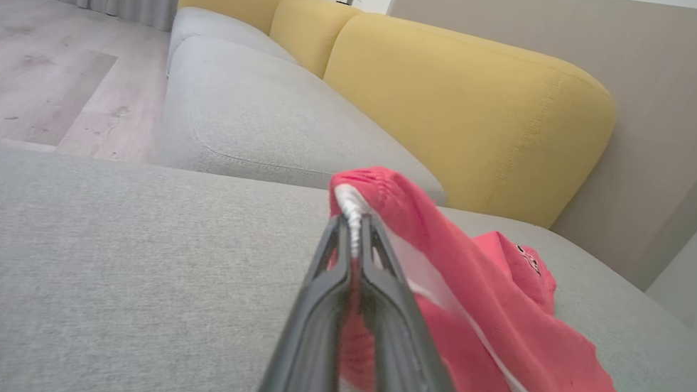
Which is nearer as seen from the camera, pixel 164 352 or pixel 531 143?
pixel 164 352

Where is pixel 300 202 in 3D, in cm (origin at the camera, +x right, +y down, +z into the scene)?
(-5.3, 0.8, 38.4)

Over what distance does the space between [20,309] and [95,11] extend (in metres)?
3.58

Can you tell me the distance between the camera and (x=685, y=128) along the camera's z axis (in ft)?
2.33

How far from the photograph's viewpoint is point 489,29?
1.22 m

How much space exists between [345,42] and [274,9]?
1328 mm

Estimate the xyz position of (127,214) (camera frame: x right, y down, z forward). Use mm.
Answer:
(-168, 14, 263)

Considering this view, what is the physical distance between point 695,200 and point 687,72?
28.5cm

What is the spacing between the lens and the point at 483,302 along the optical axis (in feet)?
0.51

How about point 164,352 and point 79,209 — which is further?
point 79,209

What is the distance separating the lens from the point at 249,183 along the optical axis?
39.3 cm

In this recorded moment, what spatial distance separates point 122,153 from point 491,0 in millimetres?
1348

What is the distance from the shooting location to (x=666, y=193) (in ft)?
2.38

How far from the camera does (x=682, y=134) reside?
71.4 cm

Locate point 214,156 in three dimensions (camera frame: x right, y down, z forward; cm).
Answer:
(-20.5, -6.0, 53.5)

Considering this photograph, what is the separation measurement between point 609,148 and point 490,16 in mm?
666

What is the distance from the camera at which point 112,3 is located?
281.4 centimetres

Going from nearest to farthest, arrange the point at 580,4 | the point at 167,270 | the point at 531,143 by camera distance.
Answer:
the point at 167,270
the point at 531,143
the point at 580,4

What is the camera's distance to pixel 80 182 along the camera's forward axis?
28.3 centimetres

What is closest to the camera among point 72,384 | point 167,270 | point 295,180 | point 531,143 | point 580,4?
point 72,384

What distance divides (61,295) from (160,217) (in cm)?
9.5

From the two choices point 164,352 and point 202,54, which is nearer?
point 164,352

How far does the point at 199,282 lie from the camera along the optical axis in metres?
0.23
